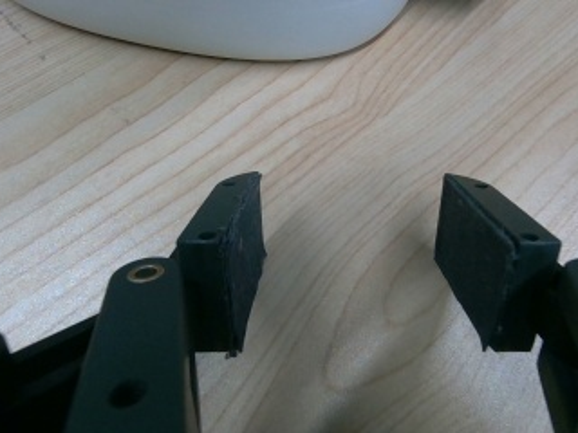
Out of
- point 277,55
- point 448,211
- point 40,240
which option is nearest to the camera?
point 448,211

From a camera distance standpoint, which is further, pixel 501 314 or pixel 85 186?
pixel 85 186

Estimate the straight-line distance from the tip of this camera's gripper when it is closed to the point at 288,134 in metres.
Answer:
0.040

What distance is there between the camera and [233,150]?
0.127 m

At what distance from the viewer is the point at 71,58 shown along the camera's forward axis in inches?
5.87

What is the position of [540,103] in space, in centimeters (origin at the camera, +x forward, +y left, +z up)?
(12.9, -8.8, 4.0)

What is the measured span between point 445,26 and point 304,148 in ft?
0.266

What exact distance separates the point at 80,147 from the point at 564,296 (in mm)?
136

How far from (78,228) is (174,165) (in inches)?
1.27

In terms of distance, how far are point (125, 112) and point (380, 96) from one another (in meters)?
0.086

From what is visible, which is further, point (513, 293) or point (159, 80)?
point (159, 80)

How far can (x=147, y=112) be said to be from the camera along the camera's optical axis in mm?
136

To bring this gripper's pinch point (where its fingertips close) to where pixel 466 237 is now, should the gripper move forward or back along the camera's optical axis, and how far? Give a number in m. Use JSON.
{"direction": "back", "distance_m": 0.029}

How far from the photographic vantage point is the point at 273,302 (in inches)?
4.10

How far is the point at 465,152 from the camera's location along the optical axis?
4.81 inches

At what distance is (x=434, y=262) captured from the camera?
0.106m

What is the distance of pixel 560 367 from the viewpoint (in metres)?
0.060

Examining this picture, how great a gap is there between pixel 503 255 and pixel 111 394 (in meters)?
0.064

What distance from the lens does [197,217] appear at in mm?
81

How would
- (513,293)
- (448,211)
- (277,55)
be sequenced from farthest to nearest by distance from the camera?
(277,55) → (448,211) → (513,293)

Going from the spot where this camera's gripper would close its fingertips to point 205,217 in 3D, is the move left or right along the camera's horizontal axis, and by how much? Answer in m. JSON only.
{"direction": "left", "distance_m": 0.037}

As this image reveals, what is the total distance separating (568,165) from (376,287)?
76 mm

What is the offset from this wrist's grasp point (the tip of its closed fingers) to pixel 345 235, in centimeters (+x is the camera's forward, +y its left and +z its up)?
(0.1, 0.4, -0.3)

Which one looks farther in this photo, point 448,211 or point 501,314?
point 448,211

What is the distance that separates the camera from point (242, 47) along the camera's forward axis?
0.137 m

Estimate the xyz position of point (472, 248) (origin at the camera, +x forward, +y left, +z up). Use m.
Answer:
(0.079, -0.038, -0.007)

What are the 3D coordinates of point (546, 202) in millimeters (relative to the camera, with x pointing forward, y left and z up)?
(112, -78, 4)
